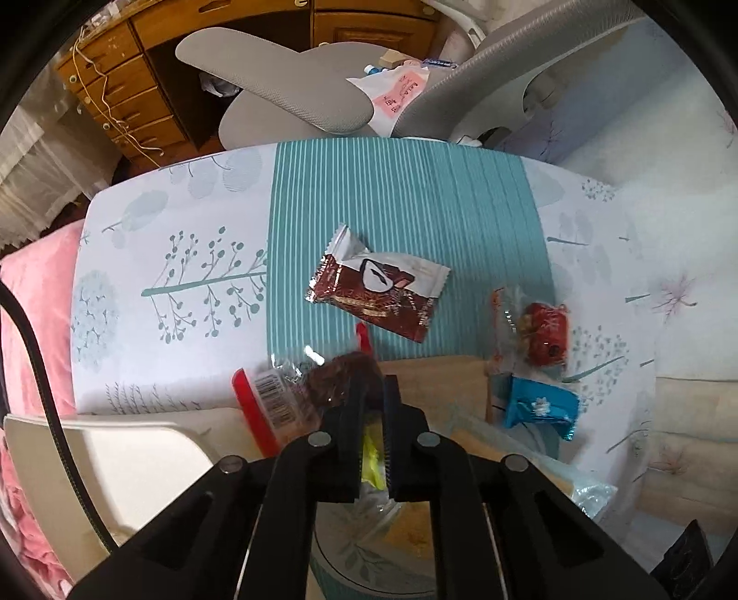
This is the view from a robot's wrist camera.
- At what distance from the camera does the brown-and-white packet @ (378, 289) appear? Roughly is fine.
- 0.17 m.
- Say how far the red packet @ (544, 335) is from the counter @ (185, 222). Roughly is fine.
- 0.28 m.
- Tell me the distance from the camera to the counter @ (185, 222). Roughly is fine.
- 0.18 m.
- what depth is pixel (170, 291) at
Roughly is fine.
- 0.17 m.
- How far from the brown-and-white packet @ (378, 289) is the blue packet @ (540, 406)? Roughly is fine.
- 0.14 m.
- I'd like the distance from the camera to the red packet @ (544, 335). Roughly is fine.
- 0.17 m.
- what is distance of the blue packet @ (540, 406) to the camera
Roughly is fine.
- 0.17 m.
